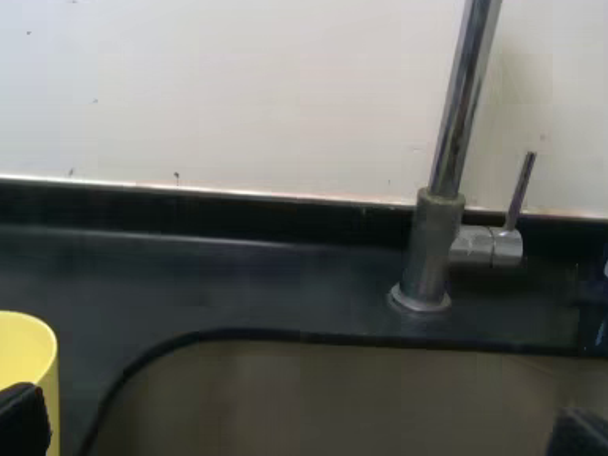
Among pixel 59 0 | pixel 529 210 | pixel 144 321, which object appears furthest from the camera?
pixel 529 210

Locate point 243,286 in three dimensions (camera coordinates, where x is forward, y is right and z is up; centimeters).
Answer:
(43.0, -5.0, -4.9)

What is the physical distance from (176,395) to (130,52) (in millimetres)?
282

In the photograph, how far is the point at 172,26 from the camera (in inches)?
16.90

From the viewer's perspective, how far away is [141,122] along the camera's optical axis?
46.3cm

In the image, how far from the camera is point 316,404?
0.399 metres

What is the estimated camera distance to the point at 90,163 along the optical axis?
477 mm

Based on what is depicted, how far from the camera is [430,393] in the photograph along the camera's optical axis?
15.72 inches

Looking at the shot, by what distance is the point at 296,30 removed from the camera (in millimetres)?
433

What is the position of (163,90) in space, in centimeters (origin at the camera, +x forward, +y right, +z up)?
(45.1, -12.2, 11.9)

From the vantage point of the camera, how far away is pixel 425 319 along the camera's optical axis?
16.13 inches

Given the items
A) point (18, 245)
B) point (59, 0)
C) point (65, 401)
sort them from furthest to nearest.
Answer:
point (18, 245)
point (59, 0)
point (65, 401)

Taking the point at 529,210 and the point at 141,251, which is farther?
the point at 529,210

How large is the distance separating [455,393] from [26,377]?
0.988 feet

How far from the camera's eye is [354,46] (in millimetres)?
439

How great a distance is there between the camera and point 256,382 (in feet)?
1.273

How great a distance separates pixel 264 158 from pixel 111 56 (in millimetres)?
156

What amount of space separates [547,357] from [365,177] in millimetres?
217

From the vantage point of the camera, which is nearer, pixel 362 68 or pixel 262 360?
pixel 262 360

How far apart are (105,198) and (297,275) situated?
193mm

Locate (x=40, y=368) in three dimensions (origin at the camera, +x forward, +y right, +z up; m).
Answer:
(0.242, -0.126, -0.067)

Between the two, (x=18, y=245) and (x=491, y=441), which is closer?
(x=491, y=441)

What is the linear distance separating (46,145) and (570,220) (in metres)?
0.500
